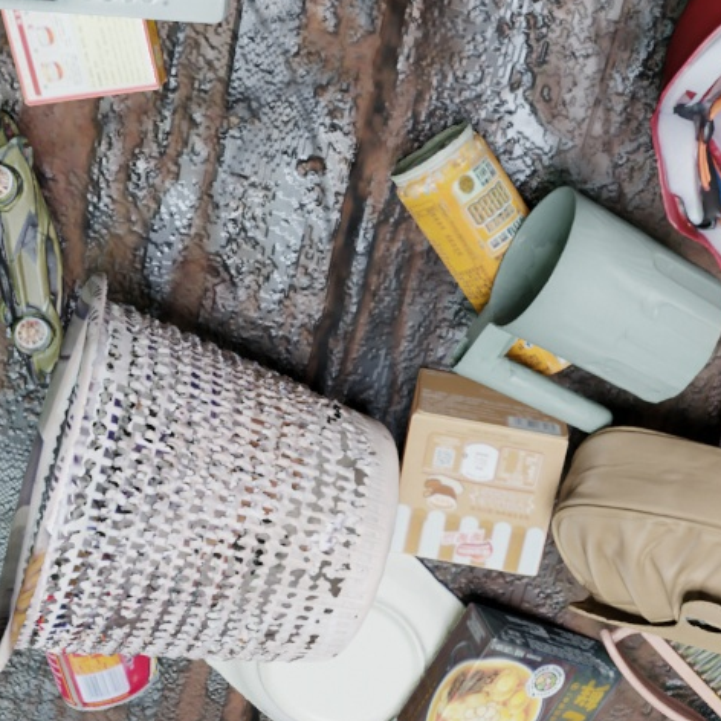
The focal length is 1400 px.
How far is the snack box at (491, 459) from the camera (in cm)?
85.8
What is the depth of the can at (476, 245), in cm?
80.8
